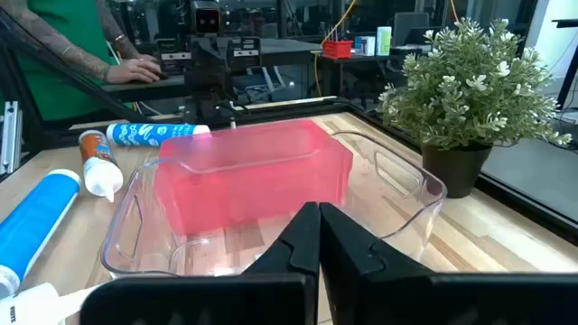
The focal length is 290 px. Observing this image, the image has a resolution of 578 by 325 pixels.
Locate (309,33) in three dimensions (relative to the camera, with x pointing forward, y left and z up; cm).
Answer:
(320.1, -16.9, 141.4)

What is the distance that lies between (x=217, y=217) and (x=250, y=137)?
16.9cm

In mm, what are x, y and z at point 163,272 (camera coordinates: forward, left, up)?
(297, 134, -112)

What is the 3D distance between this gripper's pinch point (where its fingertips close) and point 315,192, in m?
0.279

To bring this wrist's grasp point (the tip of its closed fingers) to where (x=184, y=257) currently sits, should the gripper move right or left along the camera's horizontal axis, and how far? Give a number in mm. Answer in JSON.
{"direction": "left", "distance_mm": 132}

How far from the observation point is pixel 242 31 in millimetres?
546

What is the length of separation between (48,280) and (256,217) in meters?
0.223

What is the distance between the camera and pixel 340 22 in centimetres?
302.8

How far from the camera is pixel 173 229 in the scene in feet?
1.161

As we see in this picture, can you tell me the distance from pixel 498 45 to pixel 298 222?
1.181 feet

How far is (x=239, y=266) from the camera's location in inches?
12.17

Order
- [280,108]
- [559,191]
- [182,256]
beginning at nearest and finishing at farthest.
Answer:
[182,256]
[559,191]
[280,108]

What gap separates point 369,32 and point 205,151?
10.246 ft

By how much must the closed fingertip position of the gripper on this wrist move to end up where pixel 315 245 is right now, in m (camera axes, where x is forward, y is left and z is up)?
(-0.038, 0.005, -0.001)

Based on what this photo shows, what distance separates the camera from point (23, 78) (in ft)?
2.034

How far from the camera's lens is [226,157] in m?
0.468

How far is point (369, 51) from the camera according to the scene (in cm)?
294.3

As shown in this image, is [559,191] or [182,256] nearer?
[182,256]

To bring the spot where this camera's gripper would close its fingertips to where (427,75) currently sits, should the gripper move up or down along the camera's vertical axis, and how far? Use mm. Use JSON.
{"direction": "up", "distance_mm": 119}

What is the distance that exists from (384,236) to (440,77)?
193 millimetres

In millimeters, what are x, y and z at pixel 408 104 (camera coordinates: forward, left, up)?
(364, -143, 73)

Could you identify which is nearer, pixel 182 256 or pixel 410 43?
pixel 182 256

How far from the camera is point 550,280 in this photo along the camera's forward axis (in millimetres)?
35

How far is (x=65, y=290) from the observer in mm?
280

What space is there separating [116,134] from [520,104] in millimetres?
658

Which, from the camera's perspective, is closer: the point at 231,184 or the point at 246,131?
the point at 231,184

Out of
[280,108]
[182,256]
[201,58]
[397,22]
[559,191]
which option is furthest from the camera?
[397,22]
